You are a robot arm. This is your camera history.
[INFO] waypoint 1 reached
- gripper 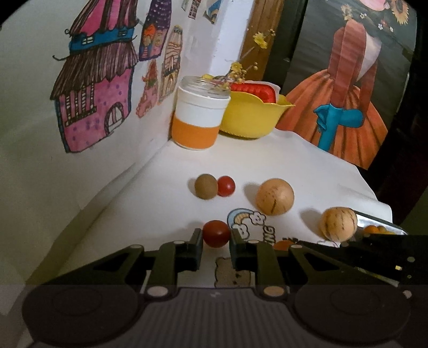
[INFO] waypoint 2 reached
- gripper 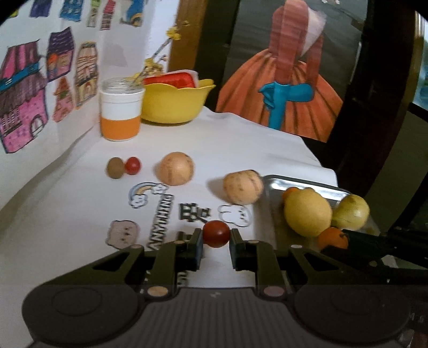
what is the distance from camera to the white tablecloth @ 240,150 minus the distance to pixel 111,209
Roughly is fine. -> The depth gap between pixel 111,209 and the farther white tablecloth @ 240,150 is 8 inches.
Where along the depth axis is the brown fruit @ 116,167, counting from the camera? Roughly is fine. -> Relative to the camera, the brown fruit @ 116,167 sits at a depth of 9 inches.
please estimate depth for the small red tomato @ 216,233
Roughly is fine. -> As far as I can tell, the small red tomato @ 216,233 is 6 inches from the camera.
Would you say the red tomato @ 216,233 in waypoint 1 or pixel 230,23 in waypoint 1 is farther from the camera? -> Measured from the camera, the farther of the red tomato @ 216,233 in waypoint 1 and pixel 230,23 in waypoint 1 is pixel 230,23 in waypoint 1.
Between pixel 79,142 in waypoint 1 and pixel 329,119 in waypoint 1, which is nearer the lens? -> Of the two, pixel 329,119 in waypoint 1 and pixel 79,142 in waypoint 1, the one nearest the camera is pixel 79,142 in waypoint 1.
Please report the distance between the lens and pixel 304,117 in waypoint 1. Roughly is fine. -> The camera is separated from pixel 304,117 in waypoint 1 by 29 inches.
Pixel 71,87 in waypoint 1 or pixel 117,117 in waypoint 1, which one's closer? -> Out of pixel 117,117 in waypoint 1 and pixel 71,87 in waypoint 1, closest to the camera is pixel 71,87 in waypoint 1.
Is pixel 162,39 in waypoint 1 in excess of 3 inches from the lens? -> Yes
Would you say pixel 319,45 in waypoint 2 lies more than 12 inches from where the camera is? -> Yes
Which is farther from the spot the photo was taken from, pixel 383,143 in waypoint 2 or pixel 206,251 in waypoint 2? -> As for pixel 383,143 in waypoint 2 and pixel 206,251 in waypoint 2, the farther away is pixel 383,143 in waypoint 2.
